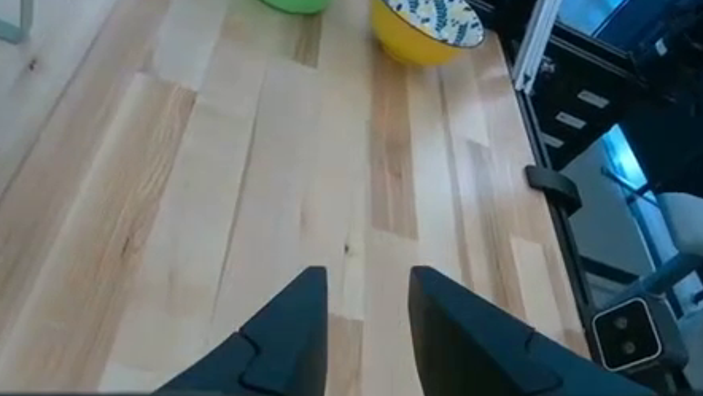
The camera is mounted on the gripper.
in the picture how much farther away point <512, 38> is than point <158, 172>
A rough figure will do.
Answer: 34 centimeters
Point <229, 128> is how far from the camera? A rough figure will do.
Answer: 36 centimeters
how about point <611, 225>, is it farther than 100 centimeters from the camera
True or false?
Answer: true
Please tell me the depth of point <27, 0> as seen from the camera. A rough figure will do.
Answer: 31 centimeters
